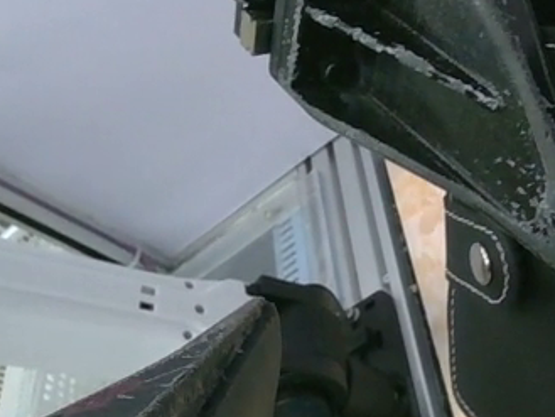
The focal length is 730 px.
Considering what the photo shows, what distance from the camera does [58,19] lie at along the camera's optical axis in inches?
25.61

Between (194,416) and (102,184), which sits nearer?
(194,416)

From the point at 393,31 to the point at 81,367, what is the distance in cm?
31.3

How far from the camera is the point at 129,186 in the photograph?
2.557 feet

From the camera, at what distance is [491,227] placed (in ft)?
0.511

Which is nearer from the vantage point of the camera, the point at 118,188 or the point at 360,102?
the point at 360,102

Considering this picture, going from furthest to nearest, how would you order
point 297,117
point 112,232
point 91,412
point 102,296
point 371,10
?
point 112,232, point 297,117, point 102,296, point 371,10, point 91,412

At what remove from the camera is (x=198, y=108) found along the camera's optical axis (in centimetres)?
72.2

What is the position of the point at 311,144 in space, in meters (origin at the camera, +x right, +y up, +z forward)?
(0.038, 0.066, 0.763)

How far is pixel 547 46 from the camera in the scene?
13.3 centimetres

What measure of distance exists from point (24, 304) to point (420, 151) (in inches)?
11.15

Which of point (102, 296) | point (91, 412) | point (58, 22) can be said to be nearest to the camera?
point (91, 412)

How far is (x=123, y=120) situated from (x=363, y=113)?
1.900 ft

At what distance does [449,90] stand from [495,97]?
0.013 m

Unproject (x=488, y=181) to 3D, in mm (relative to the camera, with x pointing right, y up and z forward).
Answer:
(43, 6, 146)

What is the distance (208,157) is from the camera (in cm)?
76.4

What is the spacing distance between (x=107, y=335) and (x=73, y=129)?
362 millimetres

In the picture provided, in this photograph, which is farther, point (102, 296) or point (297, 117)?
point (297, 117)

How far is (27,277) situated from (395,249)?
1.012 ft

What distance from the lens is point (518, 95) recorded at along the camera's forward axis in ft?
0.434

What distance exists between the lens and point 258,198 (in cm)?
79.6

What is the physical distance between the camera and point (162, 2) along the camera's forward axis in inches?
25.40

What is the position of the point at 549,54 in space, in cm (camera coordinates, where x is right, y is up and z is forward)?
(5.2, 3.0, 13.3)
